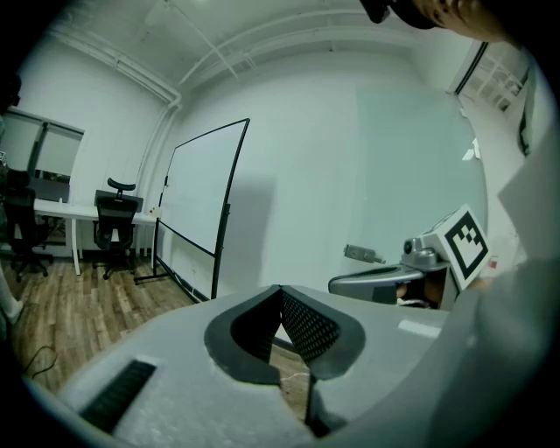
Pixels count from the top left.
Query: I need the actual distance from the spot at (253, 257) to the spot at (350, 240), not the on-screen one. Answer in a sentence.
Result: In the real scene, the spot at (253, 257) and the spot at (350, 240) are separated by 772 millimeters, point to point.
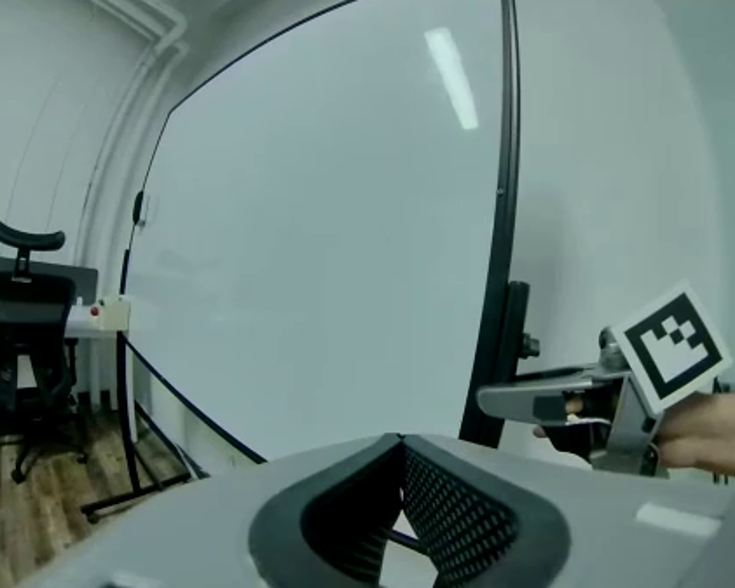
Query: I need the actual distance from the spot at (549, 407) to the spot at (201, 266), not the on-screen one. Answer in a sentence.
Result: In the real scene, the spot at (549, 407) and the spot at (201, 266) are separated by 633 millimeters, point to point.
